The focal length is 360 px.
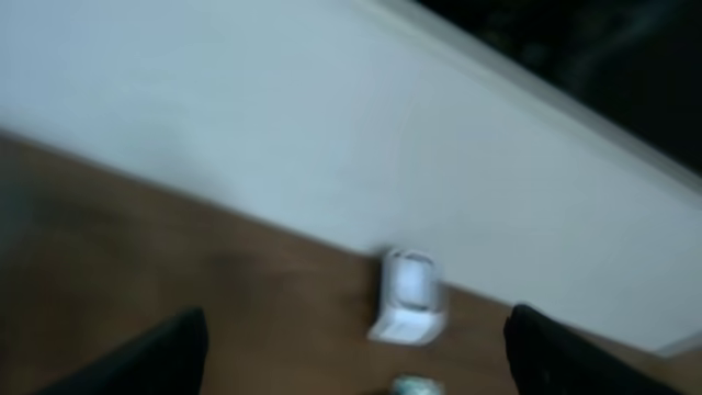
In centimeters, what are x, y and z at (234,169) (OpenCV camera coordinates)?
(-17.2, -4.1, 51.5)

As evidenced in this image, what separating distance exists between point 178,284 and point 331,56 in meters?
0.340

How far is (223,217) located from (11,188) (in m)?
0.250

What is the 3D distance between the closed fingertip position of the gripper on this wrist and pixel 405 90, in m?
0.382

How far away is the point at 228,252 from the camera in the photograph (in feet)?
1.688

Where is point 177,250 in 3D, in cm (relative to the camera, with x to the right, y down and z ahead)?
(-23.8, 7.1, 47.9)

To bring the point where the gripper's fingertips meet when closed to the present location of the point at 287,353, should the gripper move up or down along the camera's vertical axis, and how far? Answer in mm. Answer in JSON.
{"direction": "down", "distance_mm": 168}

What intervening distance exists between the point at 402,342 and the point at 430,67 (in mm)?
403

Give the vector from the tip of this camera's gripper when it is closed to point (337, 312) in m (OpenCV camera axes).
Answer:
(-0.023, 0.139, 0.442)

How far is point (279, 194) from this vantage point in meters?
0.547

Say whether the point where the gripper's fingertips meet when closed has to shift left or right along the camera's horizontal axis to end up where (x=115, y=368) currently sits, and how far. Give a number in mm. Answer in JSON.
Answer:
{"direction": "left", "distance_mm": 43}

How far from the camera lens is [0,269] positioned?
373 millimetres

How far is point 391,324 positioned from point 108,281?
0.366 metres

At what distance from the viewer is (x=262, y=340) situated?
455 mm

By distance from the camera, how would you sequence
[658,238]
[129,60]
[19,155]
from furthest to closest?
[658,238] → [19,155] → [129,60]

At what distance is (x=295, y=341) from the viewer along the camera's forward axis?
47.5 centimetres

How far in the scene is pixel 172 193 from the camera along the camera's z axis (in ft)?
1.753

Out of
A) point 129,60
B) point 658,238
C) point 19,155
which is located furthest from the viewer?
point 658,238

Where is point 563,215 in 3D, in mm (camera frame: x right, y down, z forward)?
(339, 29, 571)

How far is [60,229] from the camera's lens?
0.426 metres

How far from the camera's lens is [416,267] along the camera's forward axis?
55.9cm

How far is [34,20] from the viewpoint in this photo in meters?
0.387

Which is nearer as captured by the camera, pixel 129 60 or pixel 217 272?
pixel 129 60

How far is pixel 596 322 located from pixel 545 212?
421 millimetres

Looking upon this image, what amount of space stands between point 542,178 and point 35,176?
690 millimetres

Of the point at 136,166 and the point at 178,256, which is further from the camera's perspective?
the point at 136,166

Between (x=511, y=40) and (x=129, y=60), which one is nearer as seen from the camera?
(x=129, y=60)
